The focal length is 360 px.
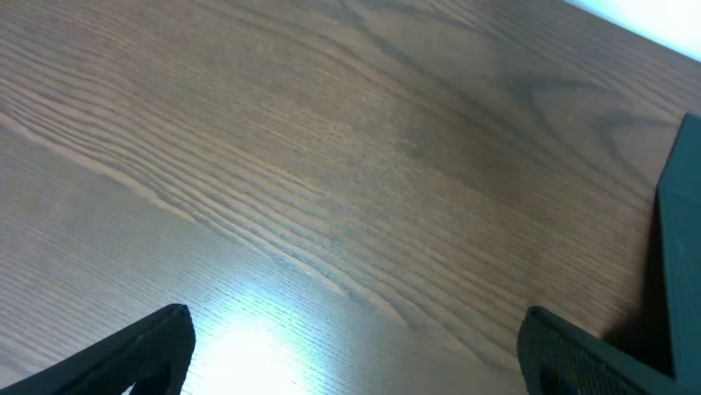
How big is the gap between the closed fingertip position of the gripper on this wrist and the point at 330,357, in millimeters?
256

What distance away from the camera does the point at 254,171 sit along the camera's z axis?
1.109 feet

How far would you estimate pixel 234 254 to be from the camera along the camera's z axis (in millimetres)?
332

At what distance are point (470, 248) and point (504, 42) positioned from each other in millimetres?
205

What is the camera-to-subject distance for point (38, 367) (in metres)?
0.32

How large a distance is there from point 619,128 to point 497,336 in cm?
23.1

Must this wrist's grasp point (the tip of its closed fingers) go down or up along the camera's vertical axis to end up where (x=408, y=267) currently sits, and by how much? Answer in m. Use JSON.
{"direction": "down", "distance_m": 0.030}

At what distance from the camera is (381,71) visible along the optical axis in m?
0.35

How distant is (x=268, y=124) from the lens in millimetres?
342

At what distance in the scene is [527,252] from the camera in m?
0.33

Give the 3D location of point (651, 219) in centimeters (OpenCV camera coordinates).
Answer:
(28.2, 2.1, 33.3)

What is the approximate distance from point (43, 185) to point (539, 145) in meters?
0.48

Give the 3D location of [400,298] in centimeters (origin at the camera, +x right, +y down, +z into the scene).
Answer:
(4.3, 9.3, 32.8)

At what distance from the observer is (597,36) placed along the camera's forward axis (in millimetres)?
348

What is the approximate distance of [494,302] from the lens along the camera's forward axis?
0.33 metres

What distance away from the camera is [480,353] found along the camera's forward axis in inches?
12.76

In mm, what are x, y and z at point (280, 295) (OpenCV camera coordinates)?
(-67, 90, 329)

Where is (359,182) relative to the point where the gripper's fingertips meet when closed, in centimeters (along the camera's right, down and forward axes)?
(0.7, -4.8, 24.2)

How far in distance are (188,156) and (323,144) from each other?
130 millimetres

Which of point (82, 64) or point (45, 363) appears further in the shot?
point (82, 64)

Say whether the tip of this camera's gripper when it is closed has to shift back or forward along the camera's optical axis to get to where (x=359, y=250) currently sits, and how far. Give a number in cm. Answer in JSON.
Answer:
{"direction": "forward", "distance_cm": 23.7}

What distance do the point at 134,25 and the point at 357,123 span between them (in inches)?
9.59

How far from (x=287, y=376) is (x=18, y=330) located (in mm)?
254
